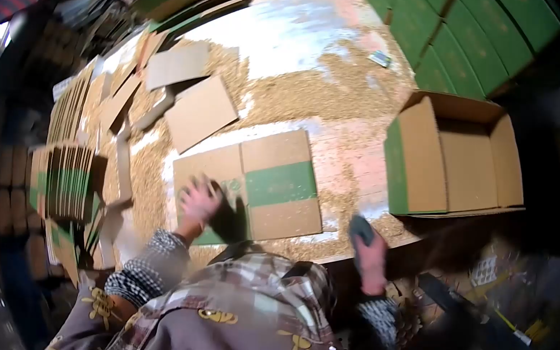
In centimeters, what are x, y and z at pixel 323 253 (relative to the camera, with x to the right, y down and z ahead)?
(11.0, 19.7, 52.6)

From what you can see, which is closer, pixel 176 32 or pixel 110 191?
pixel 110 191

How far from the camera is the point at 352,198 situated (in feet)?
1.741

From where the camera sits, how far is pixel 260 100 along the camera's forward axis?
0.615 meters

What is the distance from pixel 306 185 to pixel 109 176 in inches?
27.31

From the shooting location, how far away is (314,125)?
0.577 m

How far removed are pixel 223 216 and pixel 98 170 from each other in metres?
0.780

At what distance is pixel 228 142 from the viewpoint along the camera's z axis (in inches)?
24.13

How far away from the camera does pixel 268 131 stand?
0.598 m

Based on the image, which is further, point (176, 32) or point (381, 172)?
point (176, 32)

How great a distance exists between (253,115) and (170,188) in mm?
345

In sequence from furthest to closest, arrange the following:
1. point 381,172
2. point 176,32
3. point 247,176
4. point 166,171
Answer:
point 176,32 > point 166,171 > point 247,176 > point 381,172

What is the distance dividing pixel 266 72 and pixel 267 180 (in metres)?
0.330

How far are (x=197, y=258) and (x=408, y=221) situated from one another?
1.963 feet

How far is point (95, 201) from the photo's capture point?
1.969 feet

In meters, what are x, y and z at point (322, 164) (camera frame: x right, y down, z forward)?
(0.108, -0.028, 0.560)

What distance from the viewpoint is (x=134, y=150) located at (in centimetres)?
69.8

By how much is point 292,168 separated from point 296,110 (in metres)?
0.162

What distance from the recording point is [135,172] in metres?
0.669

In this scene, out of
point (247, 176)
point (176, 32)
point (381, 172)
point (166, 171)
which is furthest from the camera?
point (176, 32)

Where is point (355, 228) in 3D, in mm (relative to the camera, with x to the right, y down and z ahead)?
(154, 107, 419)

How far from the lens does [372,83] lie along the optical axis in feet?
1.820
